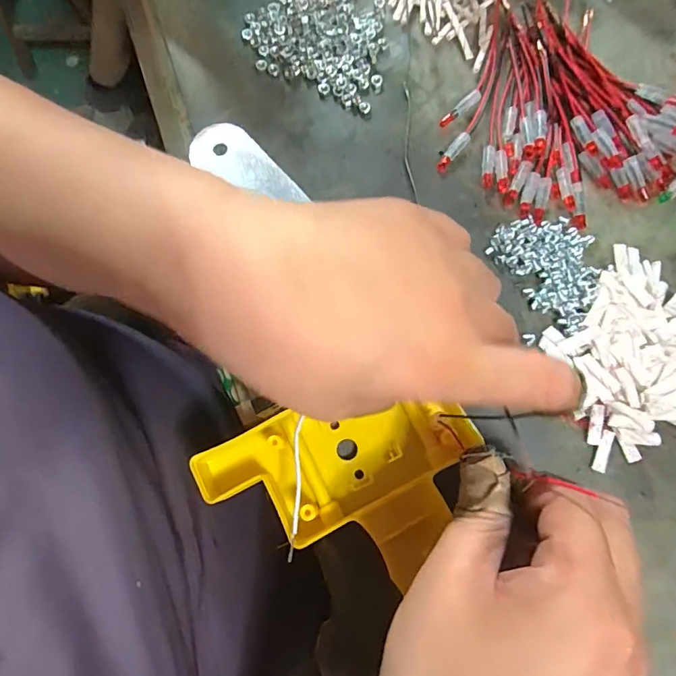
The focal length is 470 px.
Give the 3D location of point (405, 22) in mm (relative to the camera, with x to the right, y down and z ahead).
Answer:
(42, -197, 293)

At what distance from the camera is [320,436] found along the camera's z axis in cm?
23.9

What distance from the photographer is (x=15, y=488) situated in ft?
0.481

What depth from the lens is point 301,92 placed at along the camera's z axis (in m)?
0.285

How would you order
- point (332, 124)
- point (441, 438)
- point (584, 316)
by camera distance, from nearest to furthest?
point (441, 438)
point (584, 316)
point (332, 124)

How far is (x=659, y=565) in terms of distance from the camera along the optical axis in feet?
0.770

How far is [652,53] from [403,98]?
6.34 inches

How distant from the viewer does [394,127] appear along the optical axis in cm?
27.7

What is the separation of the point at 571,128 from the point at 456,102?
0.068 meters

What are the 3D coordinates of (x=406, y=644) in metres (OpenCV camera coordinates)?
(0.022, 0.100, 0.153)

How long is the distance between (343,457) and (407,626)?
0.091 m

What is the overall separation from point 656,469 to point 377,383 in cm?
17.9

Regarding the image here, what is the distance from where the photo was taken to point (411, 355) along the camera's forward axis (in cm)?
14.9

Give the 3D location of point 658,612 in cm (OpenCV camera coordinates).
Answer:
(15.7, 13.5, 23.1)

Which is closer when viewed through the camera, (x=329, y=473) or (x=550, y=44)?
(x=329, y=473)

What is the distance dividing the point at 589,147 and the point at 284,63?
187 mm

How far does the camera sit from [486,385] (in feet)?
0.505

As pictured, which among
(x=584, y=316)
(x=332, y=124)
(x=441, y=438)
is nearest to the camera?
(x=441, y=438)

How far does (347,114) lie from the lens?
11.06 inches

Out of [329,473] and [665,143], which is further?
[665,143]

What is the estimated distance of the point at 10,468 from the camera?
0.148 metres

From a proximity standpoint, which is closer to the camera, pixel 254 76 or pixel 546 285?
pixel 546 285

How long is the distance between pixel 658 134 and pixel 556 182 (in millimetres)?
63
